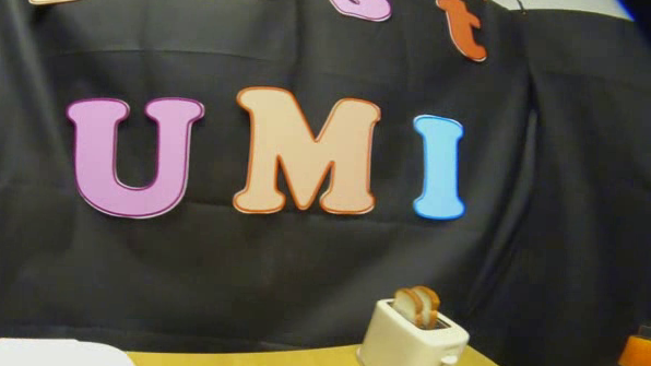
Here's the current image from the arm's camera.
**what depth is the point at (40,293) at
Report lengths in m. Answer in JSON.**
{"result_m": 0.519}

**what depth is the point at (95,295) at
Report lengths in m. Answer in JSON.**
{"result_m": 0.582}

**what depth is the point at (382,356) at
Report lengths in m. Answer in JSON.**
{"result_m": 0.604}

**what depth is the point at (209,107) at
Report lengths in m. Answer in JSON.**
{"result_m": 0.687}

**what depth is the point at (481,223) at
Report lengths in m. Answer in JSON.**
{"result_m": 0.864}

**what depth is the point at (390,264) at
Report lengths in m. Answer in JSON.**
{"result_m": 0.856}

